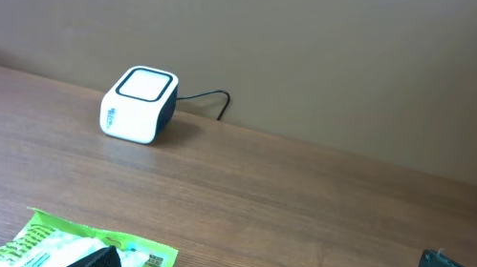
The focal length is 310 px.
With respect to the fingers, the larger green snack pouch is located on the left.
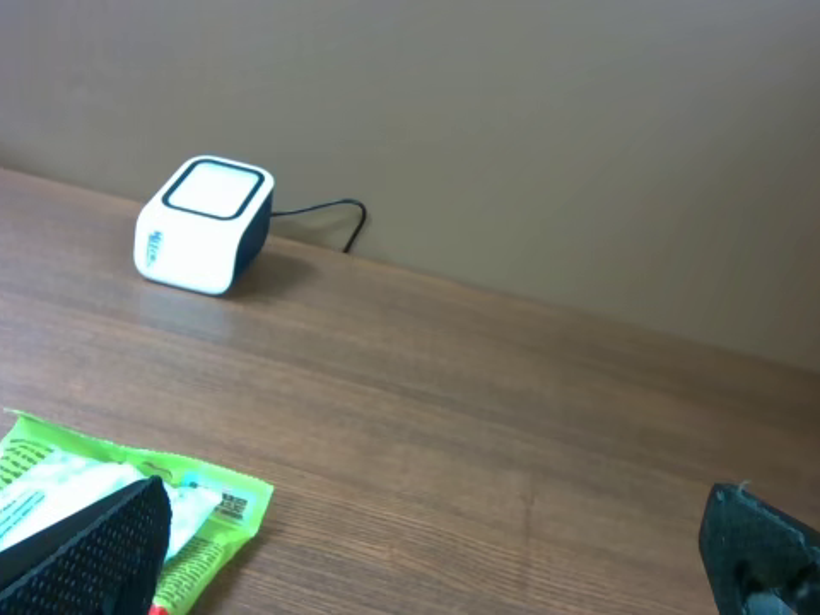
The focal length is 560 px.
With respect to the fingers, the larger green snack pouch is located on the left.
